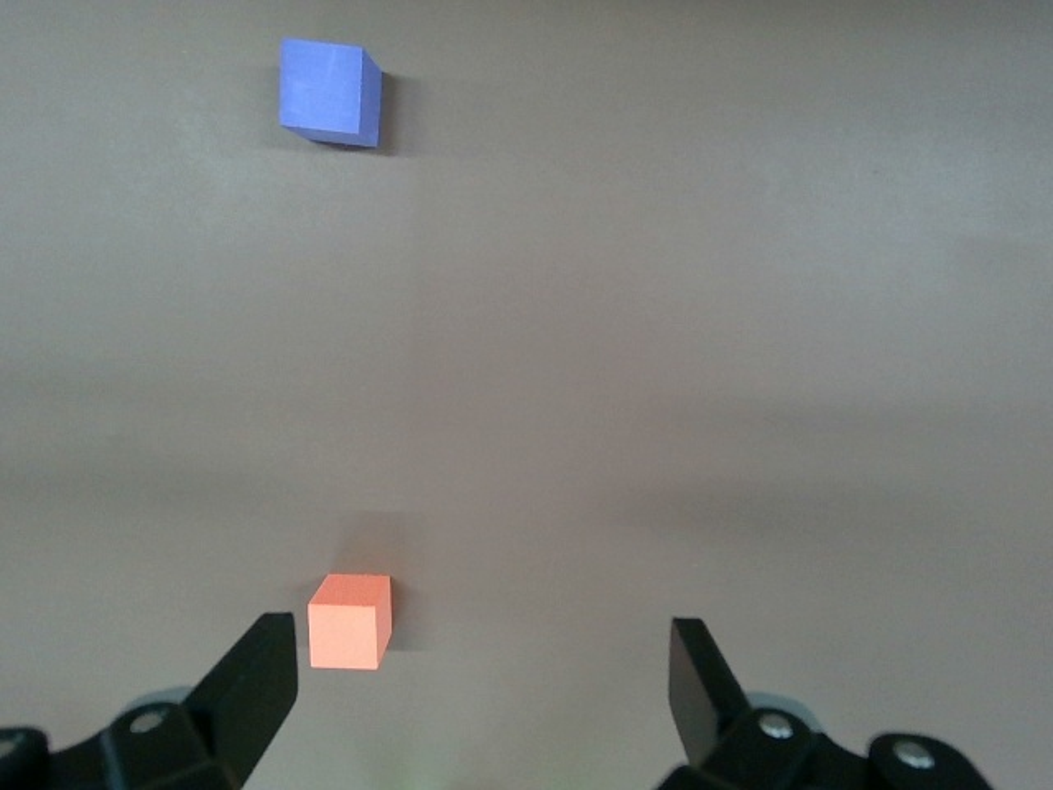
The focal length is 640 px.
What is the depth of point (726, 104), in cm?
52.3
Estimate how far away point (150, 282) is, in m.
0.552
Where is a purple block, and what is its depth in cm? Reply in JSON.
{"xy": [333, 91], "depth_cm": 46.3}
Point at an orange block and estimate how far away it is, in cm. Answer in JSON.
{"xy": [349, 621], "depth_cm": 56.1}
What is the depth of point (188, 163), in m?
0.531
